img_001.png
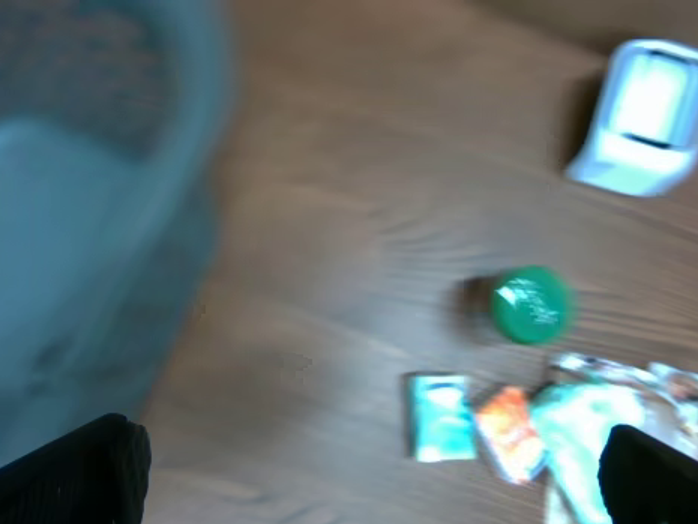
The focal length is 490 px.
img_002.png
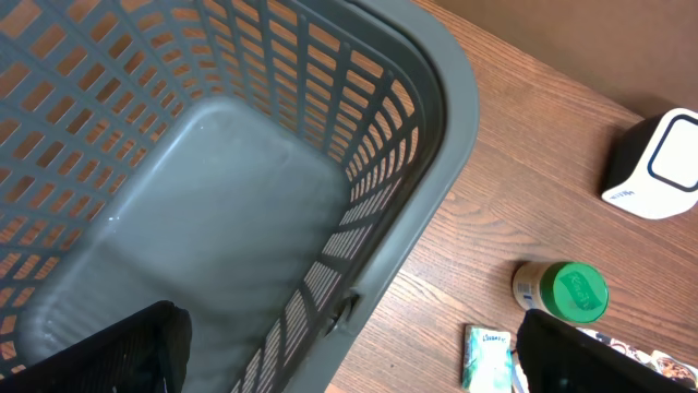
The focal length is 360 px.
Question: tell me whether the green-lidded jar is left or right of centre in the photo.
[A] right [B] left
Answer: A

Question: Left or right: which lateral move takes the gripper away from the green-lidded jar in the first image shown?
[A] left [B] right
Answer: A

